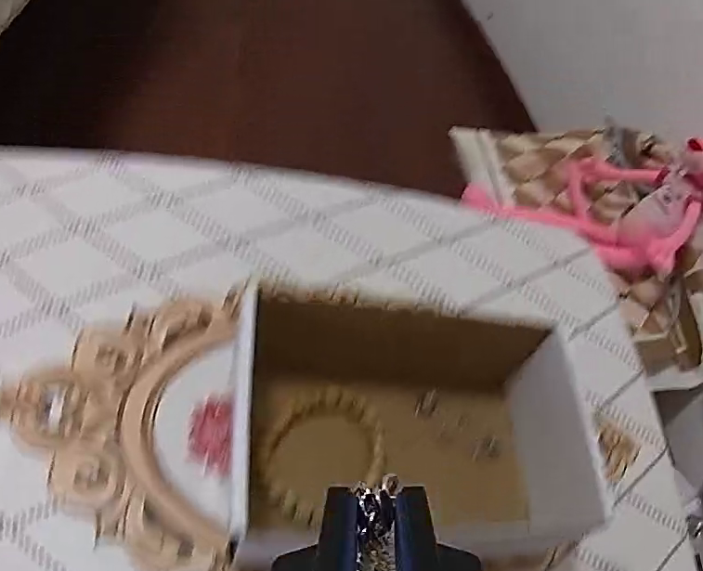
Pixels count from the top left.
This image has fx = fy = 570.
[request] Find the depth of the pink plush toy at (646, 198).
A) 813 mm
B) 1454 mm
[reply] A
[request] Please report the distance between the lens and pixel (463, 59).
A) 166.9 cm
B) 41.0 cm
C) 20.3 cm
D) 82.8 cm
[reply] A
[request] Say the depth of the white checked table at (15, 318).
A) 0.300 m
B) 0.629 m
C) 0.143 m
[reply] A
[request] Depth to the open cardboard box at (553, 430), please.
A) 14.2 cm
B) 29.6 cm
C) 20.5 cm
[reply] B
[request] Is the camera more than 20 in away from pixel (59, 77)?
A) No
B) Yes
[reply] B
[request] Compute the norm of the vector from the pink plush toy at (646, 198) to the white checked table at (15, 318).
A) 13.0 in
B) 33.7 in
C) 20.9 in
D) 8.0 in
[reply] B
